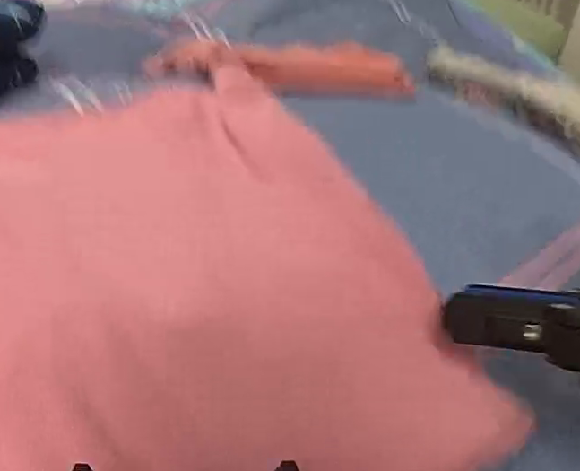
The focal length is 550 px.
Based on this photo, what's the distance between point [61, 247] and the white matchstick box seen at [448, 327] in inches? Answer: I can't tell, because I don't see any white matchstick box.
How far are point [250, 466] and point [100, 366] from each other in inches? Answer: From point [250, 466] to point [100, 366] it is 2.1 inches.
Point [416, 67] from the folded pink garment seen at [178, 294], distance in inches? Answer: distance from point [416, 67] to the folded pink garment seen at [178, 294] is roughly 25.7 inches
Which is the more faraway one, point [411, 158] or the folded orange cloth seen at [286, 65]? Answer: Between point [411, 158] and the folded orange cloth seen at [286, 65], the greater distance from the camera belongs to the folded orange cloth seen at [286, 65].
Is point [460, 48] in front of point [406, 137], as seen from the camera? True or false? Answer: false
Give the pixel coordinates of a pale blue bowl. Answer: I don't see a pale blue bowl.
